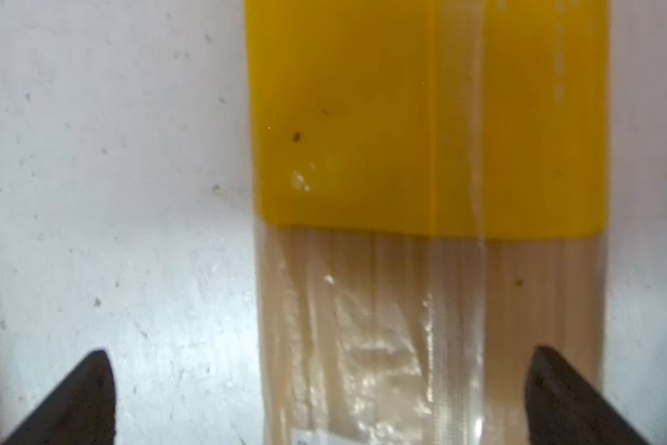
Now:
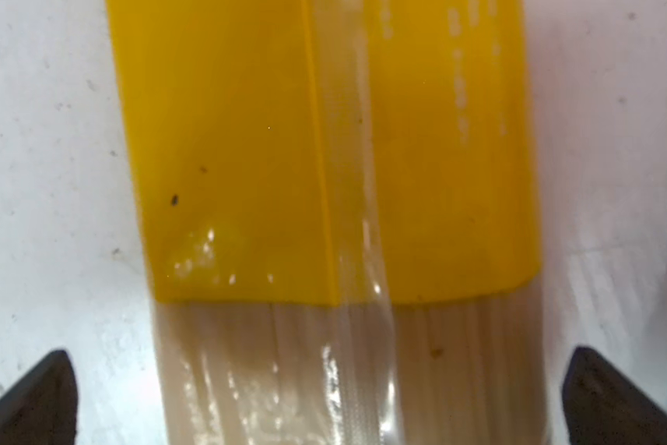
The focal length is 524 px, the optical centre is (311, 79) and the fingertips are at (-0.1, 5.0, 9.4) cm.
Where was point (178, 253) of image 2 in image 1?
[294, 182]
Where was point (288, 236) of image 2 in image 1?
[396, 176]
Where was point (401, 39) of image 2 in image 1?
[513, 12]
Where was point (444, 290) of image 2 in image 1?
[530, 230]
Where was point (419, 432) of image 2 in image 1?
[497, 350]
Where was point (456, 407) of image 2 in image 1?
[531, 331]
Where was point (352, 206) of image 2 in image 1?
[457, 153]
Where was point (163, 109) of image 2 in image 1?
[290, 57]
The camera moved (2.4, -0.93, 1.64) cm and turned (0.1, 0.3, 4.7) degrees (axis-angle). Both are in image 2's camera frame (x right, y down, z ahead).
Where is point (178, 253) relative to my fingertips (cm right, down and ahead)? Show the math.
In image 1: (294, 182)
Lens distortion: small
With the camera's turn undone = (294, 182) rotated by (-0.1, -0.3, -4.7) degrees = (300, 184)
Parallax in x = 300 - 178 = 122 px
Pixels from centre = 300 - 311 = -11 px
Depth = (focal length * move right - pixels from centre * move ahead) / parallax = (524 * 2.4 - (-11) * 1.64) / 122 = (1257.6 - (-18.04)) / 122 = 1275.64 / 122 = 10.5 cm
Right of the camera ≈ -2.7 cm
Down from the camera ≈ 3.3 cm
From the fingertips = (right, down, depth) - fingertips = (-2.7, 3.3, 10.5) - (-0.1, 5.0, 9.4) = (-2.6, -1.7, 1.1) cm
Between the fingers? no
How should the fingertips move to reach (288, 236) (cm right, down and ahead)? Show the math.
In image 1: (396, 176)
Lens distortion: small
With the camera's turn undone = (396, 176) rotated by (-0.1, -0.3, -4.7) degrees = (401, 170)
Parallax in x = 401 - 288 = 113 px
Pixels from centre = 401 - 311 = 90 px
Depth = (focal length * move right - pixels from centre * move ahead) / parallax = (524 * 2.4 - 90 * 1.64) / 113 = (1257.6 - 147.6) / 113 = 1110 / 113 = 9.8 cm
Right of the camera = (x - centre x) * depth / focal length = (288 - 311) * 9.8 / 524 = -0.4 cm
Down from the camera = (y - centre y) * depth / focal length = (236 - 79) * 9.8 / 524 = 2.9 cm
From the fingertips = (right, down, depth) - fingertips = (-0.4, 2.9, 9.8) - (-0.1, 5.0, 9.4) = (-0.3, -2.1, 0.4) cm
Between the fingers? no
